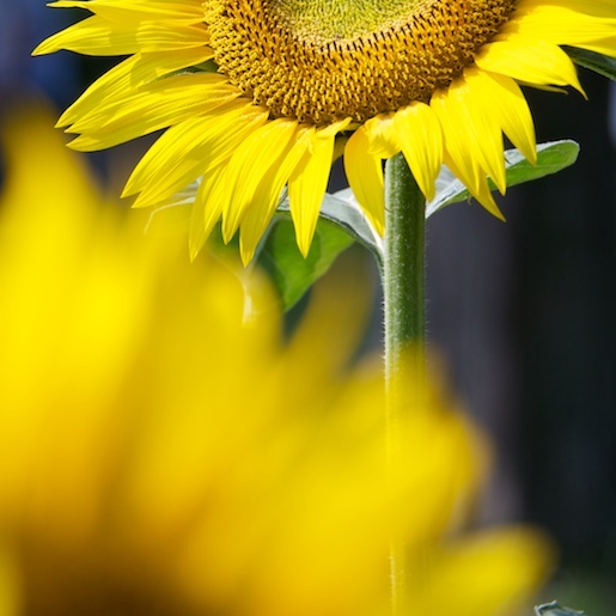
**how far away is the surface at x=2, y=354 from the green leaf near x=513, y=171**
40.5 cm

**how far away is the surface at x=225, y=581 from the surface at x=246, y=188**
32.2 cm

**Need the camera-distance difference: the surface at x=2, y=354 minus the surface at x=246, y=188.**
-32.0 cm

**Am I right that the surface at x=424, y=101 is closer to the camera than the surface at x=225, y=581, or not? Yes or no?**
no

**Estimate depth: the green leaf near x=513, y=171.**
90.7 cm

